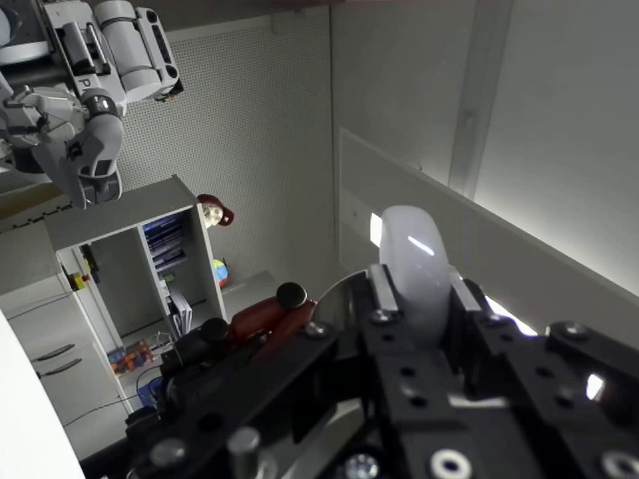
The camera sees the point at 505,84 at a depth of one hundred ninety-six centimetres.
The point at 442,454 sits seven centimetres from the camera.
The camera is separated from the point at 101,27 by one hundred sixty centimetres.
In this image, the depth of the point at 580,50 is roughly one hundred sixty-four centimetres.
